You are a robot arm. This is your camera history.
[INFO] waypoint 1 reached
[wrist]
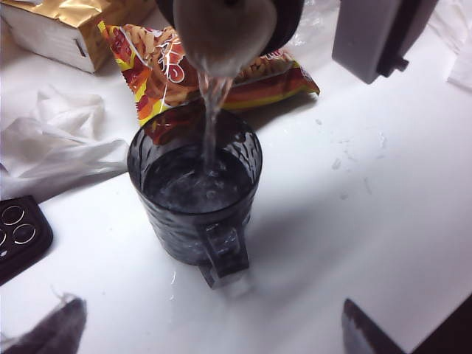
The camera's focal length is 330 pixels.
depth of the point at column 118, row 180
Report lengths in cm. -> Approx. 28.7 centimeters.
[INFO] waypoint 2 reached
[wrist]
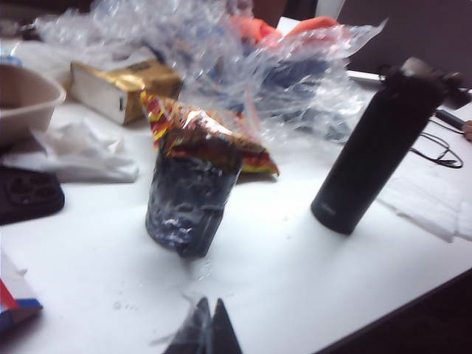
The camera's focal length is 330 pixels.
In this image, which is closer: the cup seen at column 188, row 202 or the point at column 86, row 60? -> The cup seen at column 188, row 202.
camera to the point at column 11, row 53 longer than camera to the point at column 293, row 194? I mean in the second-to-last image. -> Yes.
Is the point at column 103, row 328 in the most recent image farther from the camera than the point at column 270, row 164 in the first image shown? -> No.
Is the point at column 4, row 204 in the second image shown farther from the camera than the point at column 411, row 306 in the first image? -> Yes.
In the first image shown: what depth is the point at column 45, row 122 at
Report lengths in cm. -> Approx. 28.3 centimeters.
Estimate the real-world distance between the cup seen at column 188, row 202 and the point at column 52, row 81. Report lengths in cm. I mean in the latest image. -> Approx. 24.3 centimeters.
